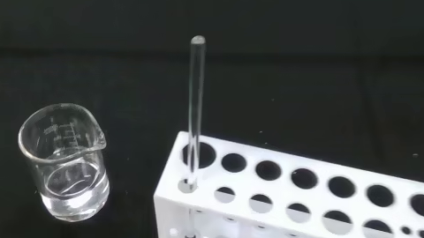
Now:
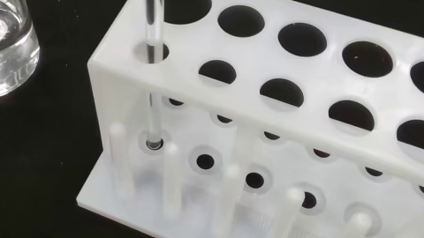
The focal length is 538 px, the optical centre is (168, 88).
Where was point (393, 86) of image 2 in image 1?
[318, 192]
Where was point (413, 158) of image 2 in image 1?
[331, 231]
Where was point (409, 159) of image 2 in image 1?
[328, 232]
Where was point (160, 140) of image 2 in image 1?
[194, 236]
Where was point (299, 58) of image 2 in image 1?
[268, 181]
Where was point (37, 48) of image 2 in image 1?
[107, 184]
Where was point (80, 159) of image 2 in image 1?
out of view
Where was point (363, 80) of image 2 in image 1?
[303, 191]
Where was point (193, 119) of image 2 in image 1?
[212, 220]
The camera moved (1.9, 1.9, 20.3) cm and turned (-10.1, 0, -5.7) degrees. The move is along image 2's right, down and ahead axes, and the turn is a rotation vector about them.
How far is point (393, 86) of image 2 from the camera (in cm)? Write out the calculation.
In image 1: (318, 192)
Lens distortion: small
Corrected for the turn = (318, 192) rotated by (10.1, 0, 5.7) degrees = (309, 110)
Shift in x = 309 - 393 = -84 px
Pixels from centre = 309 - 168 = 141 px
Depth = (focal length * move right - pixels from centre * move ahead) / shift = (538 * 1.9 - 141 * 20.3) / (-84) = (1022.2 - 2862.3) / (-84) = -1840.1 / (-84) = 21.9 cm
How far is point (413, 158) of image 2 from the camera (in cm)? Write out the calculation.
In image 1: (331, 231)
Lens distortion: small
Corrected for the turn = (331, 231) rotated by (10.1, 0, 5.7) degrees = (316, 148)
Shift in x = 316 - 413 = -97 px
Pixels from centre = 316 - 168 = 148 px
Depth = (focal length * move right - pixels from centre * move ahead) / shift = (538 * 1.9 - 148 * 20.3) / (-97) = (1022.2 - 3004.4) / (-97) = -1982.2 / (-97) = 20.4 cm
